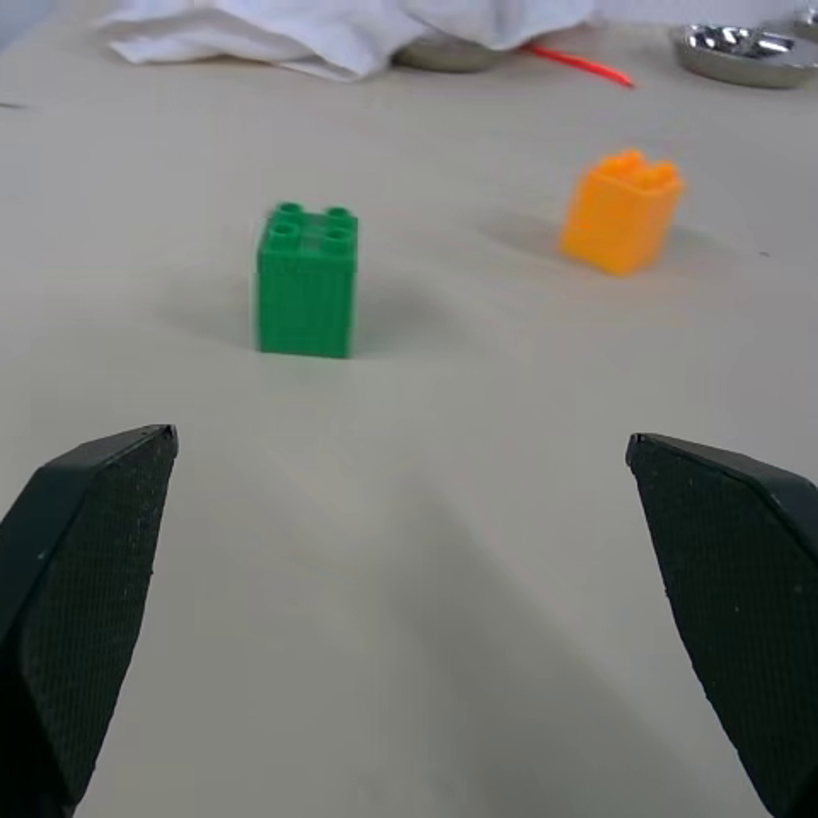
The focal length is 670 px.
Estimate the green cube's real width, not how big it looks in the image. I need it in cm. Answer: 3.0
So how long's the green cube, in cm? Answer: 4.8
